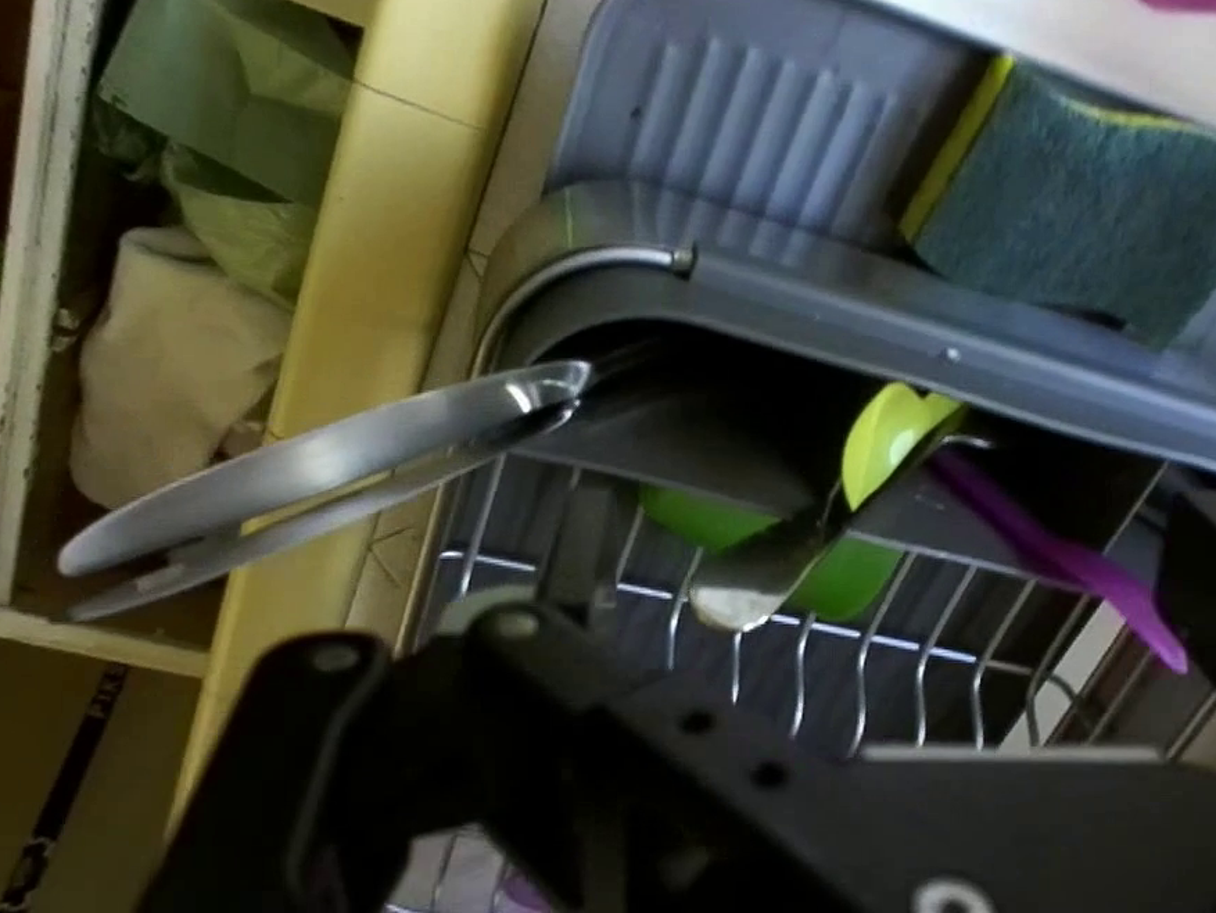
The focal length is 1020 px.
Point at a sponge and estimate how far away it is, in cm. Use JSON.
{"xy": [1093, 210], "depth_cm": 35.5}
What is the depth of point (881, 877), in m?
0.07
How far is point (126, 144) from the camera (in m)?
0.51
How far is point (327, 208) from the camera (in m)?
0.39
